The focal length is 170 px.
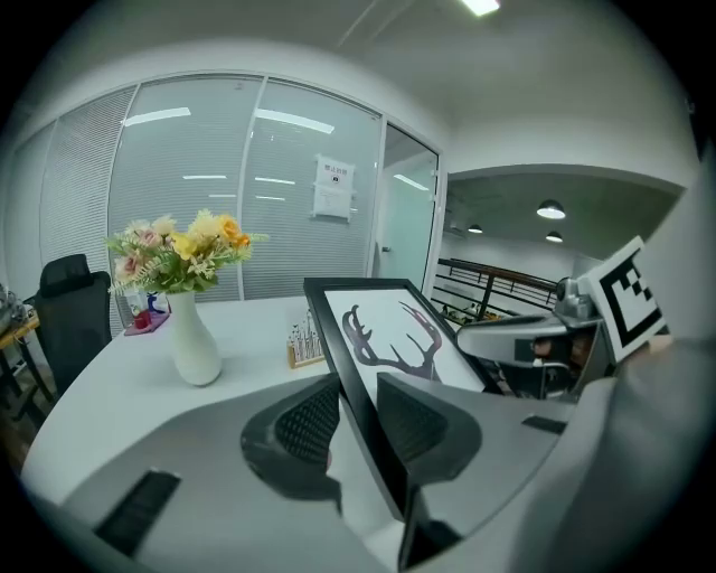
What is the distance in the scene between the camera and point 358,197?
4.457 ft

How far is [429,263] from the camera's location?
79.28 inches

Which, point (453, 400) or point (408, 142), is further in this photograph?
point (408, 142)

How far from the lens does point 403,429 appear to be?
0.251 feet

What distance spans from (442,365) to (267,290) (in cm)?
130.0

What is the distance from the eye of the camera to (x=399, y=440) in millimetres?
77

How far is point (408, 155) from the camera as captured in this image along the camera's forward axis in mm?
1805

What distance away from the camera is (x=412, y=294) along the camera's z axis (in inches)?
7.64

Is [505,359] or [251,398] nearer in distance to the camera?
[251,398]

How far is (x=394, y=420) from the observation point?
0.086 m

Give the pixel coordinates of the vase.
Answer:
(192, 336)

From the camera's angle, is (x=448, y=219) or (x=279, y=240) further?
(x=448, y=219)

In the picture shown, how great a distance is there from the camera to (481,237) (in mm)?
4729

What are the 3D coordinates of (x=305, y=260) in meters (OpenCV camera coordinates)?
(-0.391, -0.220, 1.294)

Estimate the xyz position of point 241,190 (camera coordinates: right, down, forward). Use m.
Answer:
(-0.772, -0.658, 0.918)

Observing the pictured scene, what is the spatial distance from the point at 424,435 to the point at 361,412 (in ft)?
0.171

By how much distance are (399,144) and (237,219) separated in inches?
76.50

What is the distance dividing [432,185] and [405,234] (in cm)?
74.5
